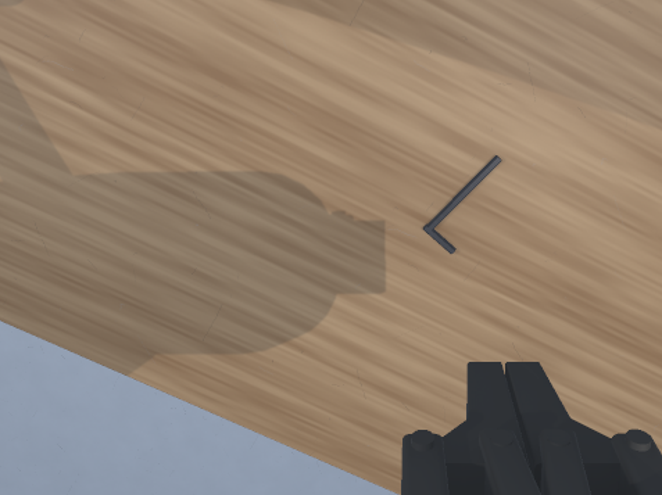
(1) how far ahead of the gripper tips is the hex key seen at 455,203 along its axis
a: 6 cm b: 4 cm c: 16 cm d: 10 cm
Solution: c
(2) The spot at 433,419 is the target. How far do I shift sideways and vertically to align?
a: left 1 cm, down 13 cm b: left 1 cm, up 13 cm
Solution: a
(3) Camera distance of the spot at 433,419?
a: 4 cm b: 17 cm c: 35 cm d: 8 cm
Solution: c
